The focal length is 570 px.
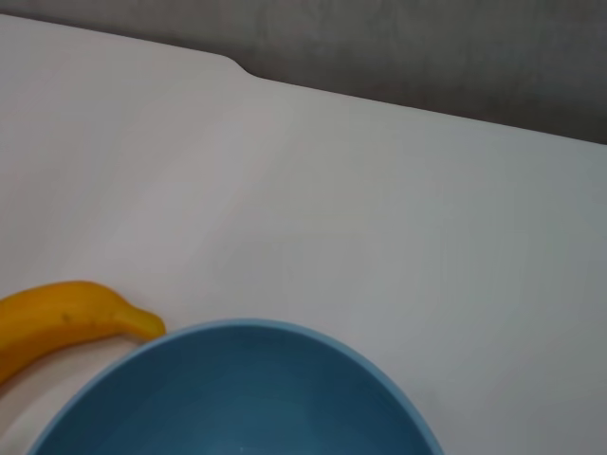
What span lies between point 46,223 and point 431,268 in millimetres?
289

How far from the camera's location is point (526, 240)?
15.59 inches

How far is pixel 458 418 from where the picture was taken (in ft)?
1.008

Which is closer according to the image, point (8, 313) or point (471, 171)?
point (8, 313)

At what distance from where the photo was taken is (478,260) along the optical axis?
386 mm

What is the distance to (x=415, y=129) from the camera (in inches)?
19.56

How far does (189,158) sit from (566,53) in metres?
0.319

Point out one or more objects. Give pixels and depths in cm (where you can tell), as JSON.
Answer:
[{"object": "banana", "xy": [57, 323], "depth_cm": 33.9}, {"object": "bowl", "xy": [237, 397]}]

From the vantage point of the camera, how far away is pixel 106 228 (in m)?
0.432

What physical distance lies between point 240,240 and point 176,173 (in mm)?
101

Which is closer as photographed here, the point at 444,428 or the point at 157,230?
the point at 444,428

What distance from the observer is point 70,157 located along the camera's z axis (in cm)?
50.1

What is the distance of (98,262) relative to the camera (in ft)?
1.338

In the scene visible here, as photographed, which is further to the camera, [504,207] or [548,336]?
[504,207]

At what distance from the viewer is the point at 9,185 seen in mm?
479

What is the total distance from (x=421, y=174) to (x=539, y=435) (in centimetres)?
21.8

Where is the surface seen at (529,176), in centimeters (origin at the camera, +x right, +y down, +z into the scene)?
(16.8, -4.0, 44.3)

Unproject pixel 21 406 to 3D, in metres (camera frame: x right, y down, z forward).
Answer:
(-0.164, 0.101, 0.330)
